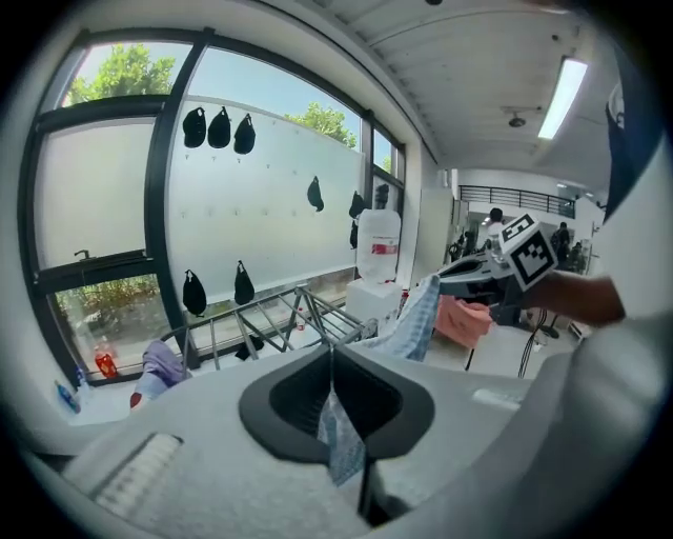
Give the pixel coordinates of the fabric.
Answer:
(341, 442)

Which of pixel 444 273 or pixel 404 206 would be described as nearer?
pixel 444 273

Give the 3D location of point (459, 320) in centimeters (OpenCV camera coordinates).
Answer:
(119.6, 49.2, 122.2)

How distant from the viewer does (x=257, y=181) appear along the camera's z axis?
88.4 centimetres

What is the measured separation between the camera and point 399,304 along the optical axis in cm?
105.4

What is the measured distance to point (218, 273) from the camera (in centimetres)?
84.6

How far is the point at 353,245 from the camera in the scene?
1.675 meters

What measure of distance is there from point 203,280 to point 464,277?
3.697 ft

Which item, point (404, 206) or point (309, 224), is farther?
point (404, 206)

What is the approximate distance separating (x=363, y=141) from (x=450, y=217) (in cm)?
150.9

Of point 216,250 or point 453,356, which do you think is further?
point 453,356

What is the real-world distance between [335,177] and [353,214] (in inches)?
16.26

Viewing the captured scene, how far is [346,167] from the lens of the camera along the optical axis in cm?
137.7

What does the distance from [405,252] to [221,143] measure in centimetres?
245.3

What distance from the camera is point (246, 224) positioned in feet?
2.991

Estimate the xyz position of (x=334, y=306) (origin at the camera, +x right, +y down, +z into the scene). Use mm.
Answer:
(12, 155, 629)

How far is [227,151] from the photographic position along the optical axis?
2.313 ft

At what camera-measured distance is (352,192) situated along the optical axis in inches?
59.41
